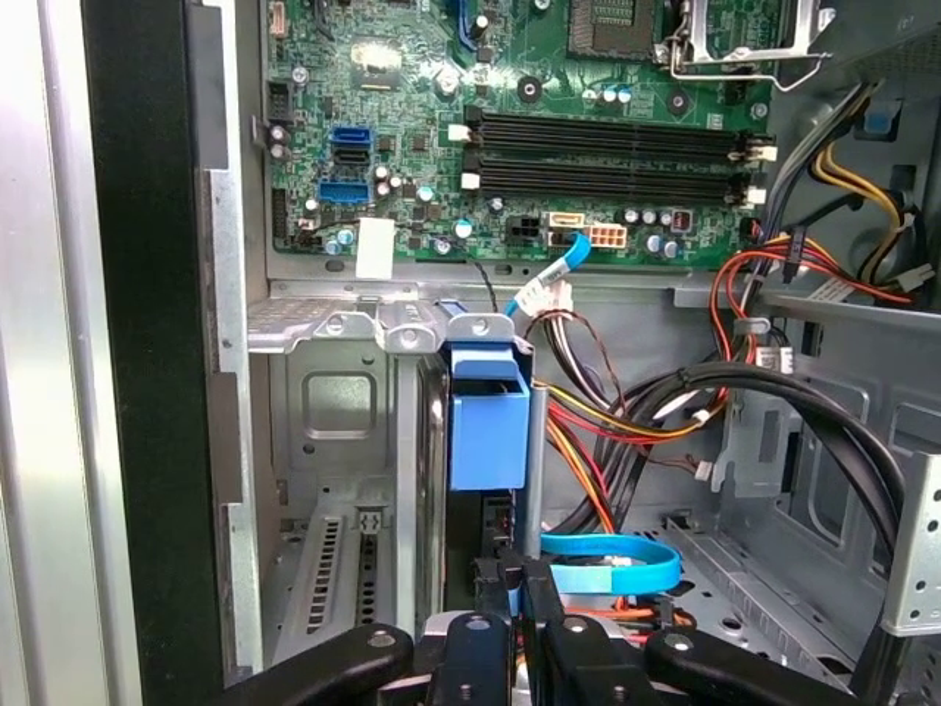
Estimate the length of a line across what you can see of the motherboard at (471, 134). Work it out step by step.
Real span ≈ 24.1 cm
Opposite edges: (268, 134), (765, 134)
Apparent span = 765 − 268 = 497 px
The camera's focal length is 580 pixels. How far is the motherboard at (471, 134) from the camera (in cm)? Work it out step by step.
Distance from the camera = focal length × real span / apparent span = 580 × 24.1 / 497 = 28.1 cm
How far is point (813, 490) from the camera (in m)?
0.29
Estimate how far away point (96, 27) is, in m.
0.11
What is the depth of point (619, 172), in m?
0.29
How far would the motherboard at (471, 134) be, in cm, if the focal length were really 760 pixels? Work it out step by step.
Distance from the camera = focal length × real span / apparent span = 760 × 24.1 / 497 = 36.9 cm
